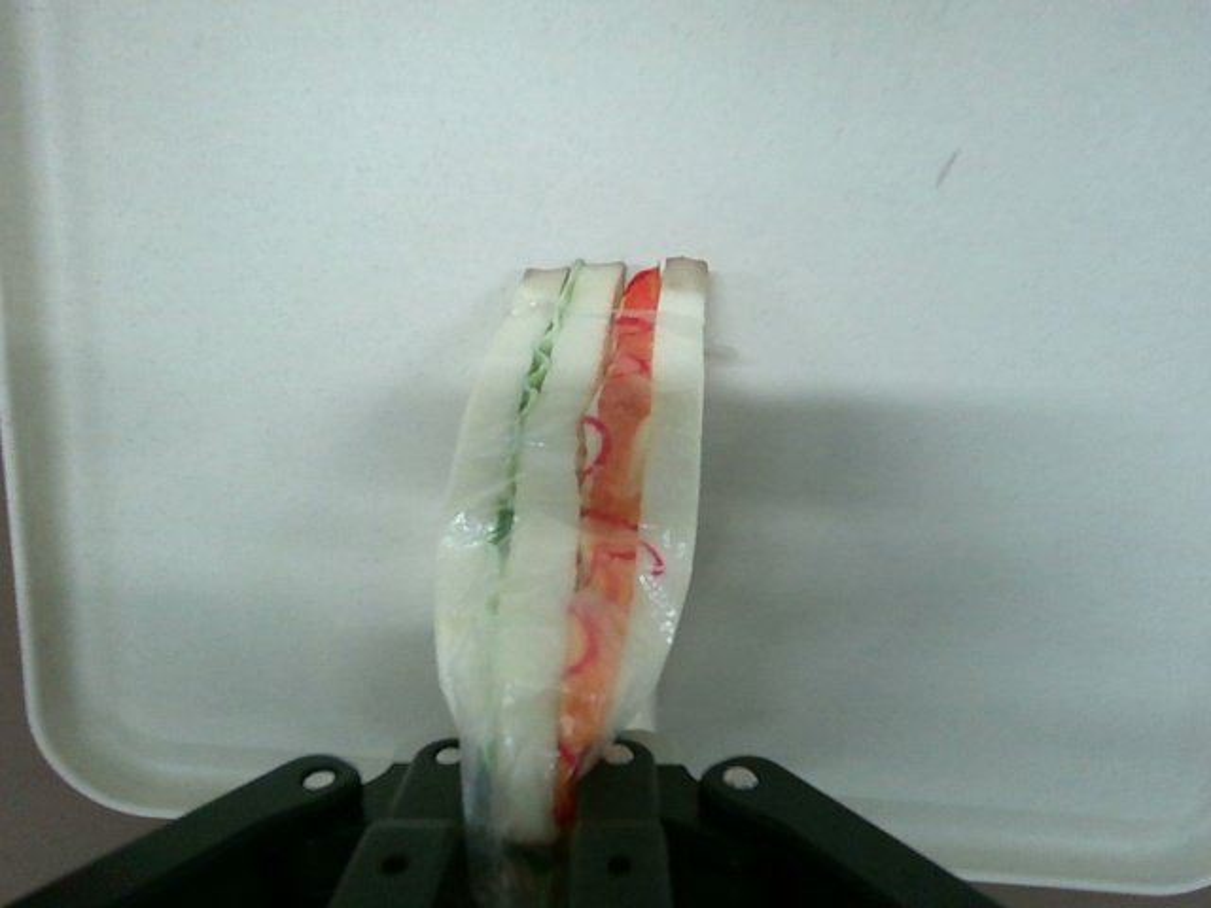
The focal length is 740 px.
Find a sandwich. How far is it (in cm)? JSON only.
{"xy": [568, 549], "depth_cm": 13.1}
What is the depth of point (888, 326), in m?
0.197
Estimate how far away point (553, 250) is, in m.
0.192
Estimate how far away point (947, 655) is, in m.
0.219
